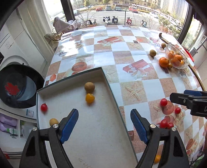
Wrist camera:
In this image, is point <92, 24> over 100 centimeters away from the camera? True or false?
true
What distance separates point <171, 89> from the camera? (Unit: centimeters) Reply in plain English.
Point <171, 89> has a depth from the camera of 18.9 centimeters.
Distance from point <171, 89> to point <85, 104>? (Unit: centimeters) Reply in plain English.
Going straight from point <85, 104> to point <171, 89> covers 26.7 centimeters.
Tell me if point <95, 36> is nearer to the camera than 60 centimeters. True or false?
true
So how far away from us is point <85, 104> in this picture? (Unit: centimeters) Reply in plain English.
Seen from the camera, point <85, 104> lies at a depth of 18.9 centimeters.
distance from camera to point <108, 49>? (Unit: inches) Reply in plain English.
Relative to the camera, point <108, 49> sits at a depth of 10.6 inches.
